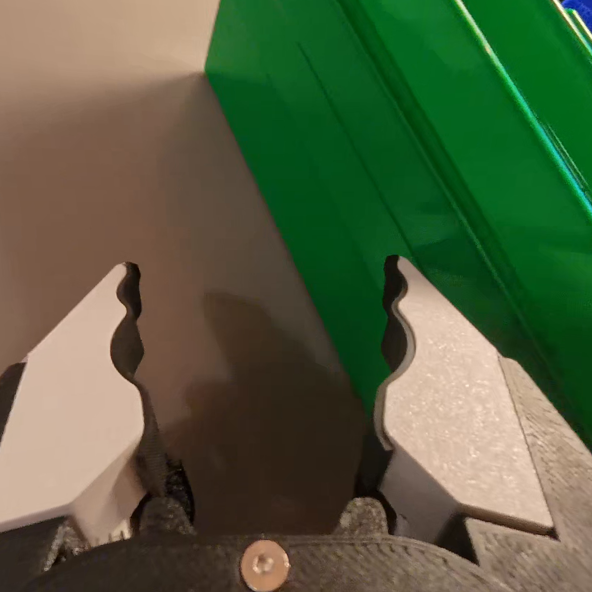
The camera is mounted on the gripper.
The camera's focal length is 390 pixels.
Camera distance of the point at (39, 186)? (Unit: cm) Leave out the unit. 16.5
What's the distance to the point at (45, 414) from the camera position? (Unit: cm) Leave out the unit. 7.1
please estimate depth for the point at (460, 494)
(Unit: cm) Leave out the unit. 6.4
Does the point at (264, 16) appear closer to the camera than the point at (460, 11) in this picture? Return a boolean. False
Is the point at (513, 323) in front of the point at (325, 418), as seen from the camera? Return a boolean. True
Measure the point at (264, 16) to the point at (513, 323), straight line. (Unit: cm) Leave out the unit. 17.2
What's the as-the-crow-flies distance from the point at (460, 494) to the point at (460, 11)? (Unit: cm) Leave out the unit. 13.1
Find the real distance, not the image one, between the point at (39, 186) and the point at (45, 414). (Unit: cm) Leave out the unit. 13.6
